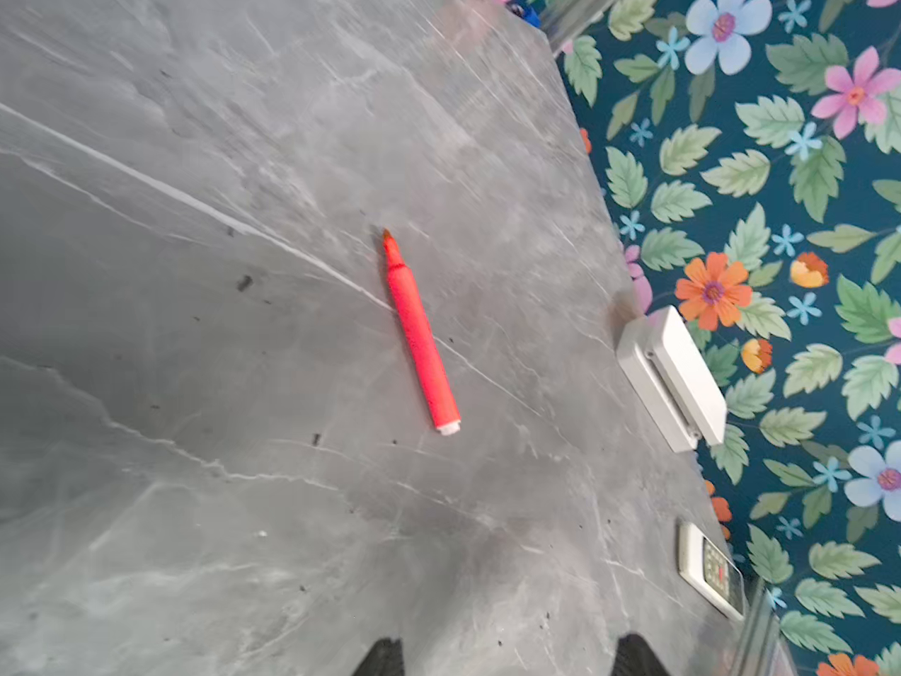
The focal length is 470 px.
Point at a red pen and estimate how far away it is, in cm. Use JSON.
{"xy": [429, 368], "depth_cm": 28.3}
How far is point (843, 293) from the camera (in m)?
0.517
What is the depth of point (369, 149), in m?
0.310
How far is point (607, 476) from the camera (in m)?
0.422
